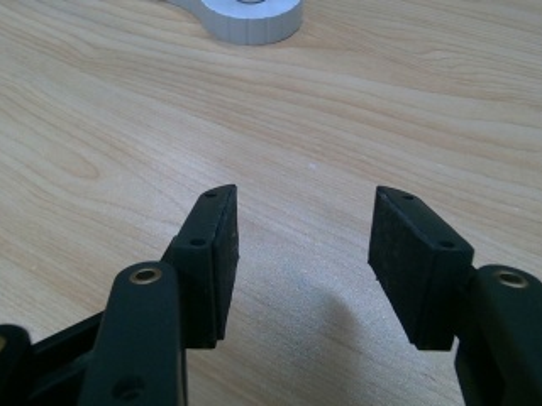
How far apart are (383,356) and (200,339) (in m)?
0.064

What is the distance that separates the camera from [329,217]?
0.460 feet

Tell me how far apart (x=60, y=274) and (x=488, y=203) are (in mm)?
162

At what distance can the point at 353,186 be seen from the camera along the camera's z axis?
5.86 inches

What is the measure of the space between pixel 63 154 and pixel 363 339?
0.137 m

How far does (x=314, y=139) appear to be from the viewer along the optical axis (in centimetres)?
16.2

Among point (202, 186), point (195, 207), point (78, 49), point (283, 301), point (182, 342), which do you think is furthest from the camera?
point (78, 49)

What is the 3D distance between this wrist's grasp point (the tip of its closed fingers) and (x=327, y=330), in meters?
0.035

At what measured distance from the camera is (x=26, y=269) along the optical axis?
12.5cm

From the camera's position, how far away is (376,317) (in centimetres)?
11.9

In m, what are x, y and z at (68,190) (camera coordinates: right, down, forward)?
(-0.079, -0.005, 0.143)

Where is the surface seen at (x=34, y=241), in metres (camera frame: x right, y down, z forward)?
(-0.084, 0.013, 0.131)

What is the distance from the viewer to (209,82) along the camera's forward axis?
7.16 inches

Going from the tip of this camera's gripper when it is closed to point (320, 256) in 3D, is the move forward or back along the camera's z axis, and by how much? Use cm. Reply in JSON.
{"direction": "forward", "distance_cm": 1.9}

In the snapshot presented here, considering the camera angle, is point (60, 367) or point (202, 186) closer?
point (60, 367)

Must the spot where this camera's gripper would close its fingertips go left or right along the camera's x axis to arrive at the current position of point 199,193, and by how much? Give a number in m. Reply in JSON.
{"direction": "left", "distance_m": 0.038}

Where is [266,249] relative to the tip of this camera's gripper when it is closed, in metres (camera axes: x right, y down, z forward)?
(-0.012, 0.010, 0.019)

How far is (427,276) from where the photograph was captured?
0.237ft

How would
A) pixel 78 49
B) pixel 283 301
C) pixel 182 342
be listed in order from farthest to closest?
pixel 78 49, pixel 283 301, pixel 182 342

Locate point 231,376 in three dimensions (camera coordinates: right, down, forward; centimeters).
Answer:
(-1.2, 5.1, 10.8)

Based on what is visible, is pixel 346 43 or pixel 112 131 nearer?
pixel 112 131

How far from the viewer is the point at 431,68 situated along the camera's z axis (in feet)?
0.639

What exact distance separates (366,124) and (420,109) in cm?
3.0

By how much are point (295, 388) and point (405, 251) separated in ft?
0.181

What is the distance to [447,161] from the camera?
158mm

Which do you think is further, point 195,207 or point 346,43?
point 346,43

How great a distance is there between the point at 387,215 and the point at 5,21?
9.30 inches
